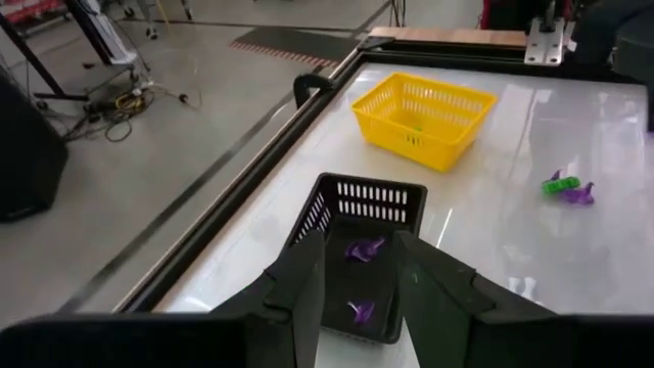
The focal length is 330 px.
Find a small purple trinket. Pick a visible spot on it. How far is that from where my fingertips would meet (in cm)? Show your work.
Where the fingertips would meet: at (360, 245), depth ~ 11.0 cm
Small purple trinket: at (362, 249), depth ~ 33.7 cm
Ahead = object depth - fingertip depth = 33.7 - 11.0 = 22.7 cm
Right of the fingertips ~ 2.3 cm
Down from the fingertips ~ 4.5 cm
Total distance = sqrt(ahead**2 + right**2 + down**2) = sqrt(22.7**2 + 2.3**2 + 4.5**2) = 23.3 cm
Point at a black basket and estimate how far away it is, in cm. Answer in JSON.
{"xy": [358, 209], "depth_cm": 36.1}
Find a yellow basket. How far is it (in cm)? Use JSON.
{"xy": [421, 116], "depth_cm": 47.9}
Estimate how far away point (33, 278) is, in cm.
150.1
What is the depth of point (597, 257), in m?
0.30
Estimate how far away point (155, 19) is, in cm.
409.1
